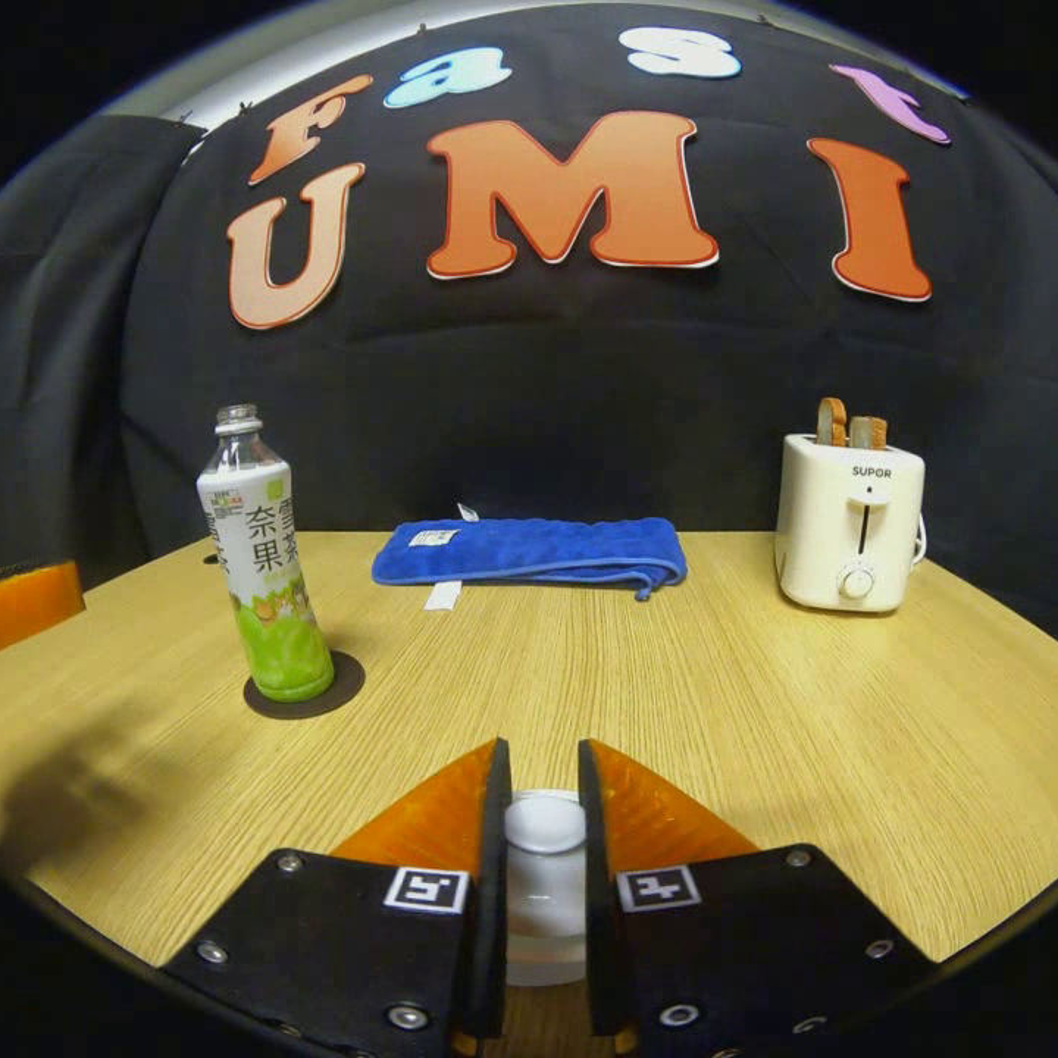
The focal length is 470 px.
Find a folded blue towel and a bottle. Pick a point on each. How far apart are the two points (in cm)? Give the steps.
Folded blue towel: at (534, 550), depth ≈ 52.4 cm
Bottle: at (260, 566), depth ≈ 24.4 cm
Difference across the image ≈ 16.0 cm
Depth difference = 52.4 − 24.4 = 28.0 cm
Total distance = √(difference across the image² + depth difference²) = √(16.0² + 28.0²) = 32.2 cm
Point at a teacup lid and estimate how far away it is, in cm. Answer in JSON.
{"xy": [544, 826], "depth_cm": 9.4}
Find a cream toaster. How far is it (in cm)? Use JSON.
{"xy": [850, 522], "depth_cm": 34.6}
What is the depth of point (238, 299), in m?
0.60
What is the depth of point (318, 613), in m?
0.43
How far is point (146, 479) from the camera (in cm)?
71.6
